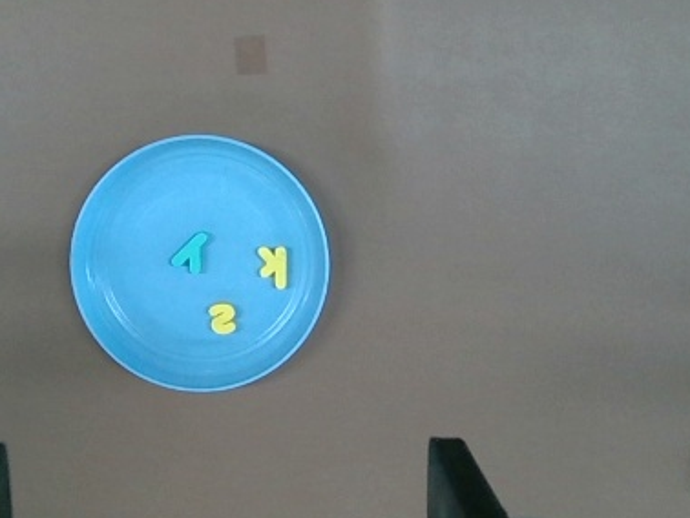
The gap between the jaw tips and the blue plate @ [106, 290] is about sixteen inches.
